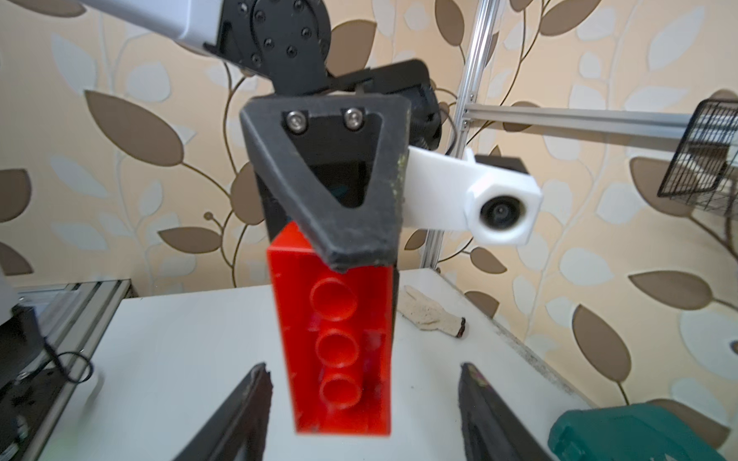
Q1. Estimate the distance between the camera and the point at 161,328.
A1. 467 mm

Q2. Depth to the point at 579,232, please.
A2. 519 mm

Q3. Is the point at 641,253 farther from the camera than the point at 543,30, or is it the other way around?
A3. The point at 543,30

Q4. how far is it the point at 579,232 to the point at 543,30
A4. 391 mm

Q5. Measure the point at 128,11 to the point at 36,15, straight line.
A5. 458 mm

